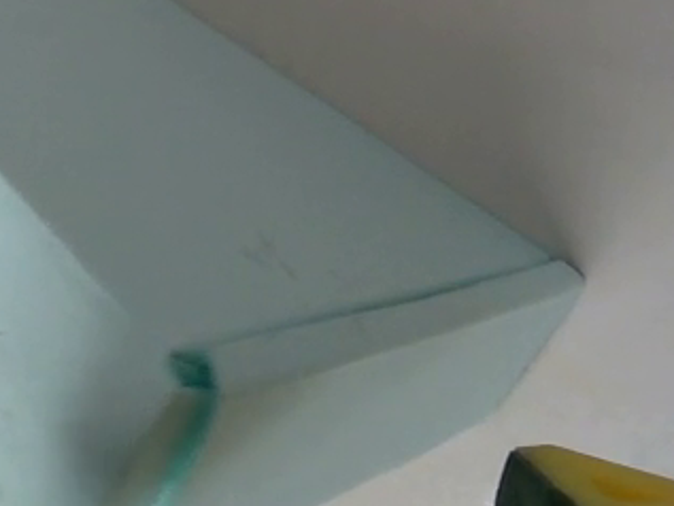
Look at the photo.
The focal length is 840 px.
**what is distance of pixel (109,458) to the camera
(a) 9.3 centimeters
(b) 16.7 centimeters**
(a)

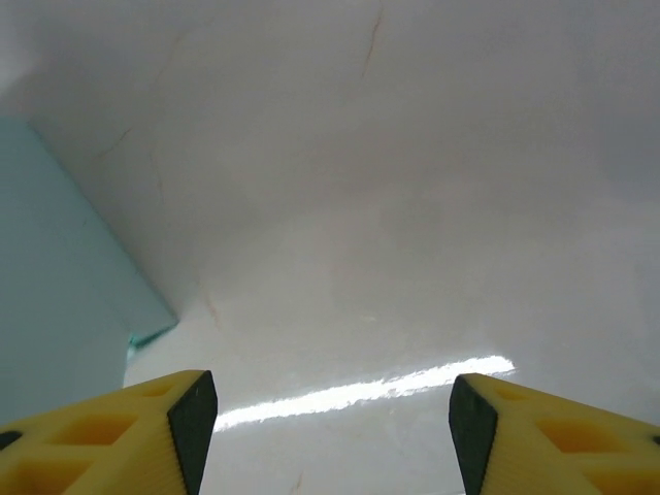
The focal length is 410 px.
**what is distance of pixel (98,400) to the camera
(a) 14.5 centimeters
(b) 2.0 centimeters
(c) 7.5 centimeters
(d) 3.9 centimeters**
(c)

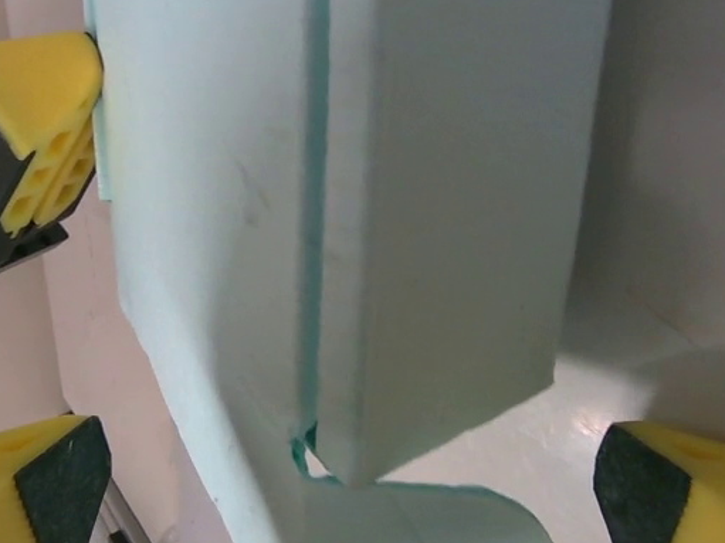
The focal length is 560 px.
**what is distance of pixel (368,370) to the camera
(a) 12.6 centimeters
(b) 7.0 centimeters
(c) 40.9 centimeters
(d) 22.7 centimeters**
(b)

